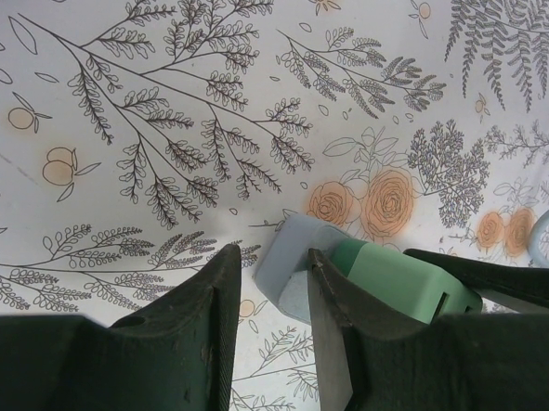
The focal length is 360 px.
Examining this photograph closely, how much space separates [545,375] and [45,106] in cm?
14.3

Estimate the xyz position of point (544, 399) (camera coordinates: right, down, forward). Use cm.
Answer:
(2.3, 1.7, 3.1)

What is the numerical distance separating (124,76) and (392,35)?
13.3 centimetres

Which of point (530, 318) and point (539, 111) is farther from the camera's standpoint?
point (539, 111)

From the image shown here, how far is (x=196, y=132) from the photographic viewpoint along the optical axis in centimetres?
14.7

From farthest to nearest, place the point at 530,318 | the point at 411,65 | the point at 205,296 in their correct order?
1. the point at 411,65
2. the point at 205,296
3. the point at 530,318

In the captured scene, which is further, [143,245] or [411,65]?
[411,65]

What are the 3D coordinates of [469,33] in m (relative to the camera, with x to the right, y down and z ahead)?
(0.113, -0.100, 0.212)

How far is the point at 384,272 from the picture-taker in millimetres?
128

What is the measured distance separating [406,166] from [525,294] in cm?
10.5

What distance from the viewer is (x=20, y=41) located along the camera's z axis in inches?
4.49

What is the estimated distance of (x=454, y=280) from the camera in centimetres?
12.4

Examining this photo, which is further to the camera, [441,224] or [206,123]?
[441,224]

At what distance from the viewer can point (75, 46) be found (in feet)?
0.398

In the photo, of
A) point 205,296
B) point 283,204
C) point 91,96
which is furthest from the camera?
point 283,204

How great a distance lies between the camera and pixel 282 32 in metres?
0.156

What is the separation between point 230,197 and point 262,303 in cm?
5.7

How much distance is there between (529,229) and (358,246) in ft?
0.733

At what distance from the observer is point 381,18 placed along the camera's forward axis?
180mm

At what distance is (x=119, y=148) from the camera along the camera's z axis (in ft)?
0.440

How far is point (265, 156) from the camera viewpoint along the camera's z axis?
0.164 metres

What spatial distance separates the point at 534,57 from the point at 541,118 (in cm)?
4.5

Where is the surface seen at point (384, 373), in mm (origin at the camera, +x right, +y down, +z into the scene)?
(19, 29, 62)
